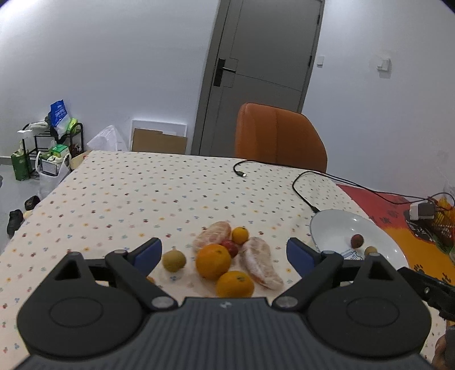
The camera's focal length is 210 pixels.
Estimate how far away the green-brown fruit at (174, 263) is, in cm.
23.9
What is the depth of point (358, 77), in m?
1.008
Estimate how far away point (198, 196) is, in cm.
38.0
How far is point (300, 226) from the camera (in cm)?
36.0
